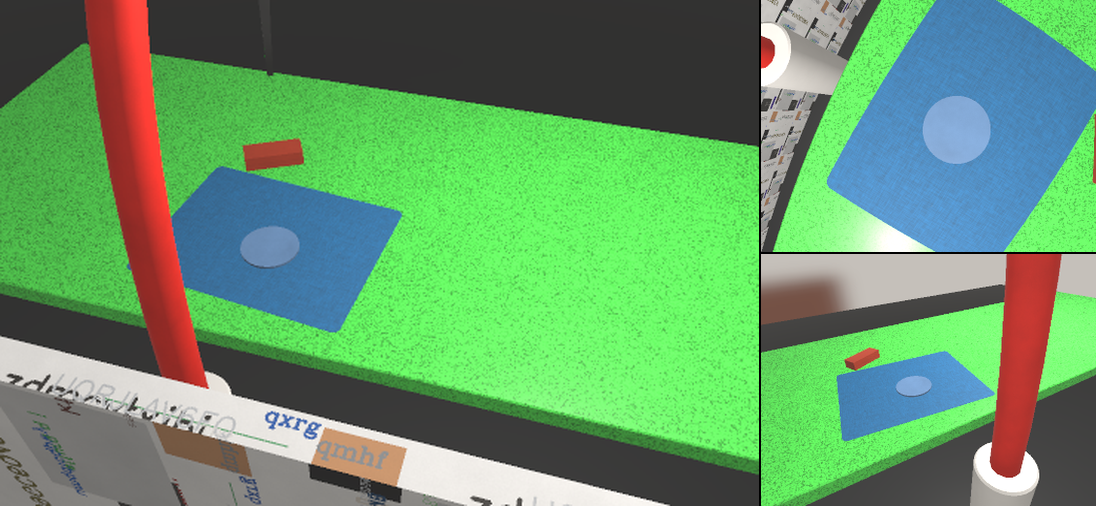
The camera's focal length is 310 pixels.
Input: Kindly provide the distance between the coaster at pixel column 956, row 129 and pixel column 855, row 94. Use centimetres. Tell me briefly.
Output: That's roughly 13.8 cm.
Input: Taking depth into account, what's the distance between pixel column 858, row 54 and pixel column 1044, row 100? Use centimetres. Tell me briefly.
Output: 24.9 cm
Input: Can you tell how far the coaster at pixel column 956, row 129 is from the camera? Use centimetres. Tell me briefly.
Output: The camera is 39.1 cm from the coaster at pixel column 956, row 129.
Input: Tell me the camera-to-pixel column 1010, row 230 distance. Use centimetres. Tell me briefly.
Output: Maybe 39.9 cm.
